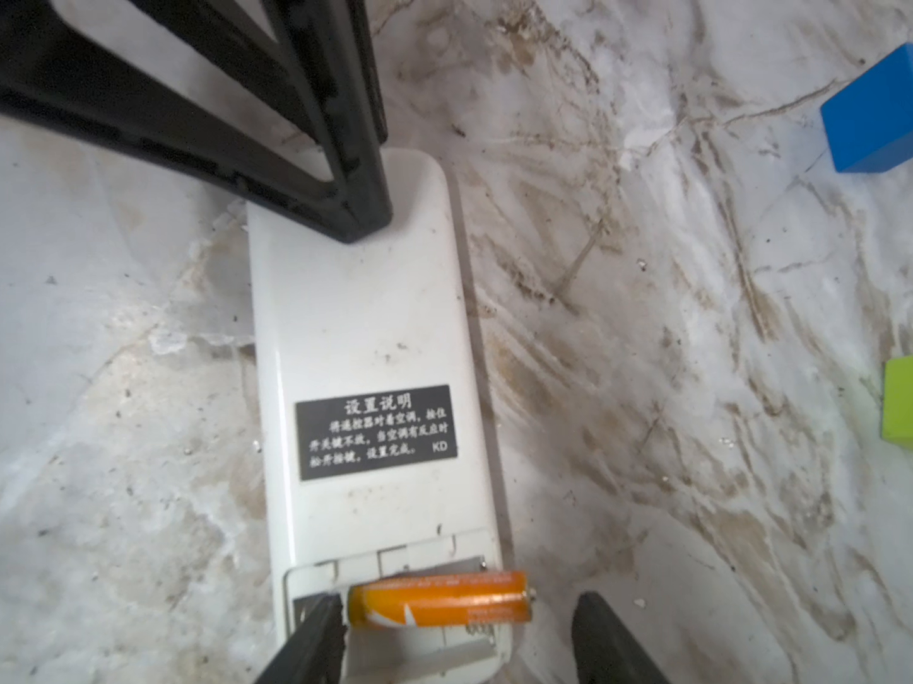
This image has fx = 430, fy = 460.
### If the blue cube at [905, 106] and the thin orange cylindrical battery at [476, 597] were slid sideways until both sat on one line of sight from the camera, which would block the view of the other, the blue cube at [905, 106] or the thin orange cylindrical battery at [476, 597]?
the thin orange cylindrical battery

### With x growing to the right, is centre_x minus the blue cube at [905, 106]'s x greater than zero?
no

### Which direction, left or right from the camera's perspective, does the thin orange cylindrical battery at [476, 597] travel if someone pushes it directly away from the blue cube at [905, 106]?
left

